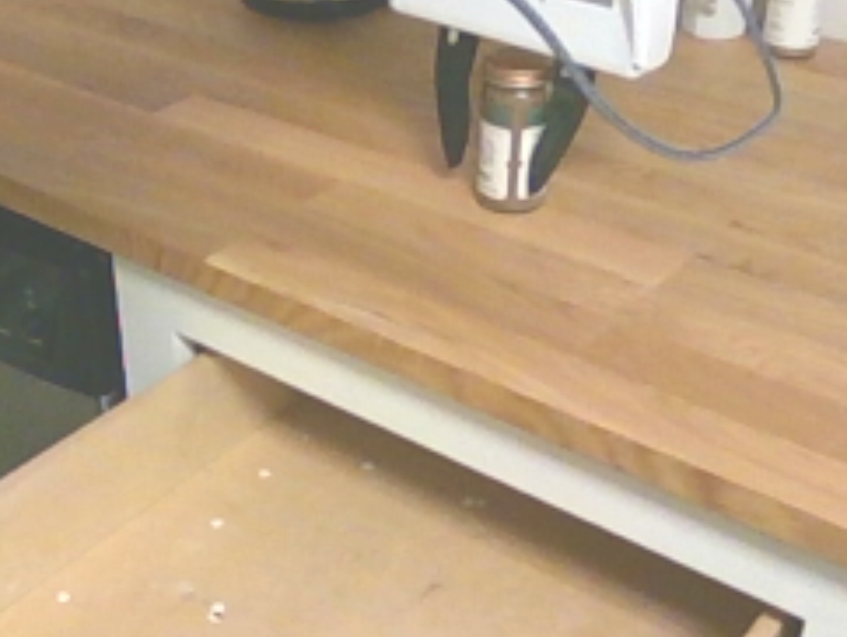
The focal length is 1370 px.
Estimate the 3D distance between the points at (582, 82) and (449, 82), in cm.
10.1
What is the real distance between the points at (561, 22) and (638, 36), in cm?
5.4
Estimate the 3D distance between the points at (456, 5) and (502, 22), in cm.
3.6
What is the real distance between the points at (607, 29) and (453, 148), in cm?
15.3
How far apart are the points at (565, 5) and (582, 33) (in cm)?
2.1
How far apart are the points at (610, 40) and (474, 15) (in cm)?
9.9
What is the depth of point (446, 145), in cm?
94.5
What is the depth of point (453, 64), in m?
0.920
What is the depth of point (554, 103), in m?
0.878
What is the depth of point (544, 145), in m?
0.893
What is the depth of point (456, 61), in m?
0.917
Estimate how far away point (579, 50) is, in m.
0.847
